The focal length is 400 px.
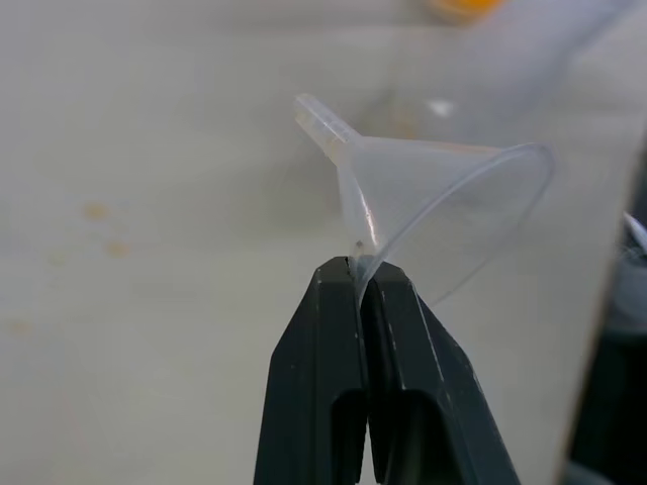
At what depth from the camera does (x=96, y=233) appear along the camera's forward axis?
8.15 inches

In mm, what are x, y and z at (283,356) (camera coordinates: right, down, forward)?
(-6, 18, 64)

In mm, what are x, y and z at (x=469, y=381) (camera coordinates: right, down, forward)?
(22, 21, 60)

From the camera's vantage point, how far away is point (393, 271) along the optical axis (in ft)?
0.26

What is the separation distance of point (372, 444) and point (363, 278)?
29 mm

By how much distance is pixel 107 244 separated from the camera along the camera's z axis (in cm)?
20.6

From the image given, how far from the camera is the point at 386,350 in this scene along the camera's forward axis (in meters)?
0.06

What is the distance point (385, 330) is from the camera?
0.07 m

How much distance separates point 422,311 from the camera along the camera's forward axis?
69 millimetres

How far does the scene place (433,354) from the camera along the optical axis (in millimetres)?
62

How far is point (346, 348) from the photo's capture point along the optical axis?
0.204 ft

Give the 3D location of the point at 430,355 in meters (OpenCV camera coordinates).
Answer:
(0.017, 0.017, 0.062)

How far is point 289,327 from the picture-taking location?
6.8cm
